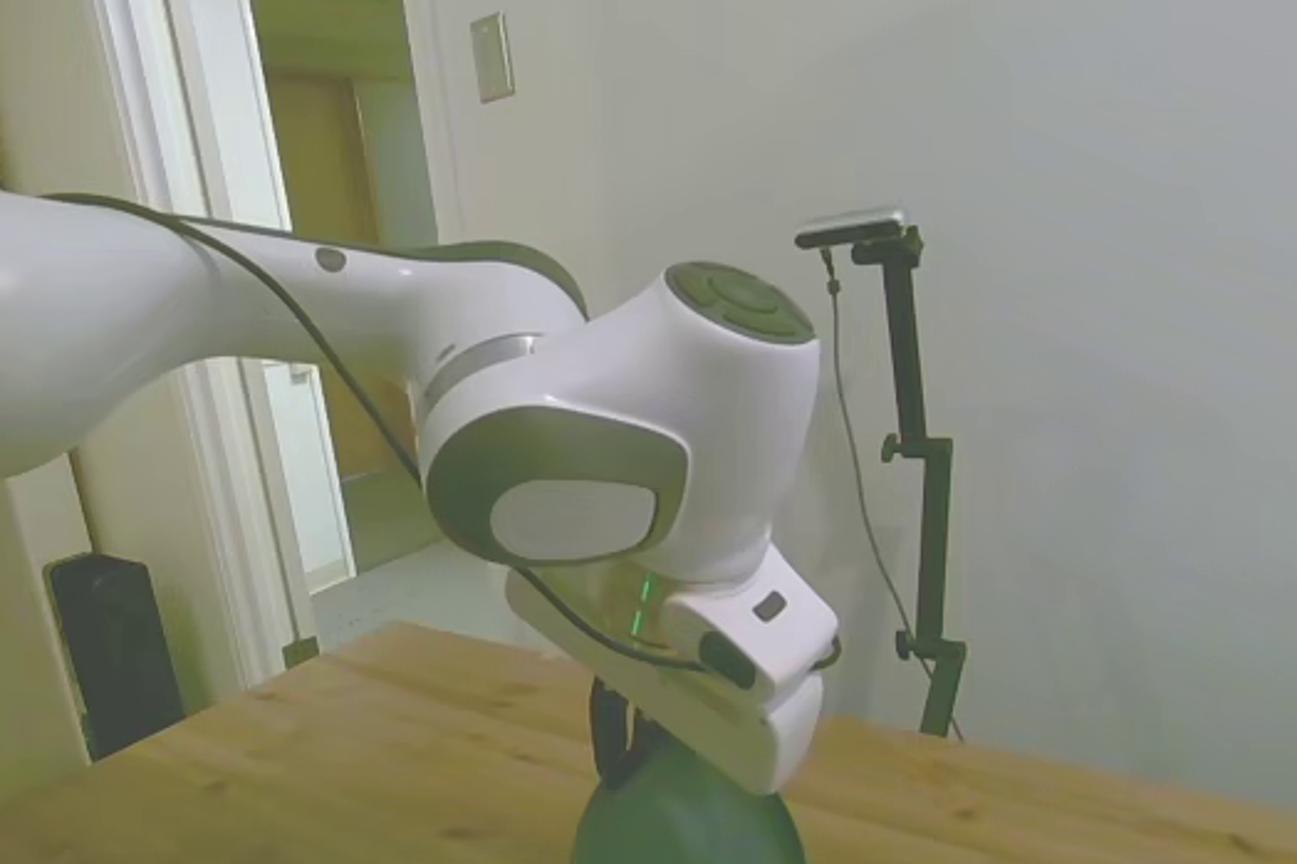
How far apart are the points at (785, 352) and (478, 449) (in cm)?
13.1
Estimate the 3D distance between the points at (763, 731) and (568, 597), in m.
0.135
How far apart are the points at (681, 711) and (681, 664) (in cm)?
3.0
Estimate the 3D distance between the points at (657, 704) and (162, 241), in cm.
34.3
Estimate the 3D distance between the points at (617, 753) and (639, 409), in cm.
29.5
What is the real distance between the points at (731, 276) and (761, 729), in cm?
22.4
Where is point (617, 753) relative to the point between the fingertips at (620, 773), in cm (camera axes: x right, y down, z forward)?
-0.3, -1.6, -1.1
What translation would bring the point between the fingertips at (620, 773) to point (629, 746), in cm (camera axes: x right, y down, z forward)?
0.3, -2.7, -4.0
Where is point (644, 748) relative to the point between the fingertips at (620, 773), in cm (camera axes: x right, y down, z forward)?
1.1, -2.8, -5.0
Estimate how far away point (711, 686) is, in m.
0.511
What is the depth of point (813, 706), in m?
0.492
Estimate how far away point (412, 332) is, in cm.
47.6
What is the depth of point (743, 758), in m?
0.513
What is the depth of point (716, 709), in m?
0.512
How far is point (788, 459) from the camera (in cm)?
43.1
